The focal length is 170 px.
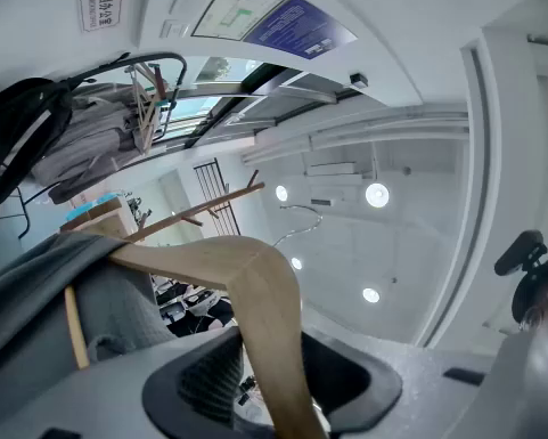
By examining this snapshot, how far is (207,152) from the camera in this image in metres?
4.036

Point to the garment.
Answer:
(38, 298)

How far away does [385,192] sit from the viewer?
10.503 ft

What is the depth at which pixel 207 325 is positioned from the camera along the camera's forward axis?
5.320 ft

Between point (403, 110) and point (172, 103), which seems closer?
point (172, 103)

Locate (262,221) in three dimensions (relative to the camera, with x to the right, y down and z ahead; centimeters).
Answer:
(-43.0, 8.0, 648.9)

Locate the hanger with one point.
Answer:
[266,298]

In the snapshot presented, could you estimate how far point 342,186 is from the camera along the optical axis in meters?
4.050

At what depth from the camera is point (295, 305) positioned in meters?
0.096

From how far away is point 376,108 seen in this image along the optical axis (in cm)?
236.9

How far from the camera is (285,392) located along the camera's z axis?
7.2 centimetres

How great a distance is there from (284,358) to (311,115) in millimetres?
3961

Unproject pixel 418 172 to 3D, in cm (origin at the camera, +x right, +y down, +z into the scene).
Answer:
(282.9, -100.9, 283.3)

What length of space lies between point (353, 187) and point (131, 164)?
4.920 metres

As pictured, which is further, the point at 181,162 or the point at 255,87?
the point at 181,162

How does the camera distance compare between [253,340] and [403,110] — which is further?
[403,110]

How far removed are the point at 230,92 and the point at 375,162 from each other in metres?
3.045

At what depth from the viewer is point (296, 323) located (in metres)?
0.091

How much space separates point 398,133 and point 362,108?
0.709m
